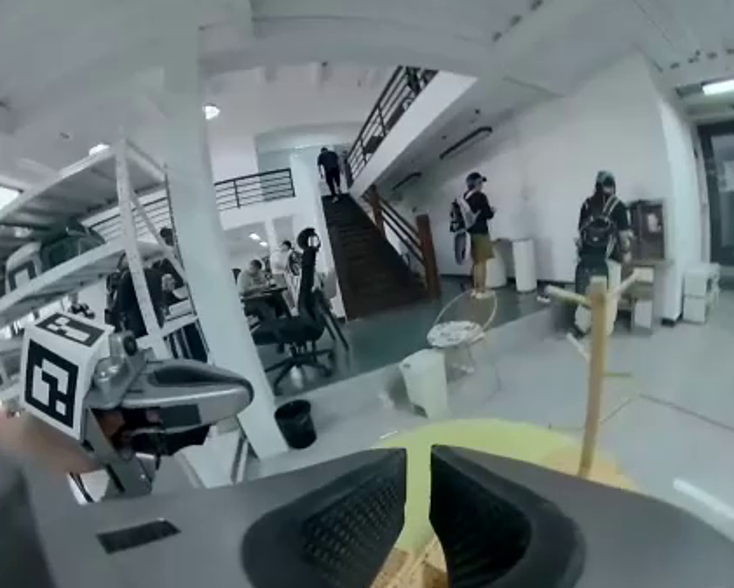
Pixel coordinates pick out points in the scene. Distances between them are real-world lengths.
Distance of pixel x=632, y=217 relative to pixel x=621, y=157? 0.66 meters
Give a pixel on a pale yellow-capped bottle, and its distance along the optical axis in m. not found
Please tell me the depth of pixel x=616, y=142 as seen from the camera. 1.80 meters
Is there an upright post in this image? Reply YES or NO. YES
